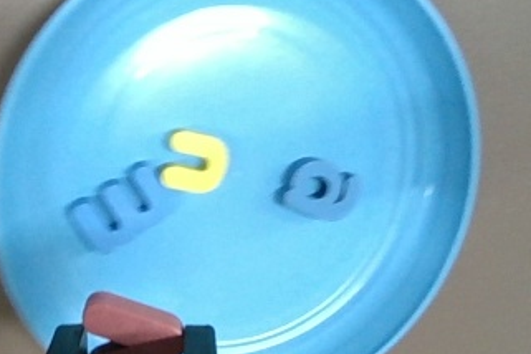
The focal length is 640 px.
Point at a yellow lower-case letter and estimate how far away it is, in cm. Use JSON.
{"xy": [217, 162], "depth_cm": 25.1}
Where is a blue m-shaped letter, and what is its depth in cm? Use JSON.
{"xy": [113, 205], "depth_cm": 24.5}
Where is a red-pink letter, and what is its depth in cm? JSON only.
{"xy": [134, 330], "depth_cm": 14.4}
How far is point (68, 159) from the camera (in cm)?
24.0
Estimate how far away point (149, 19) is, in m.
0.238
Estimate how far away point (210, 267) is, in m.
0.265
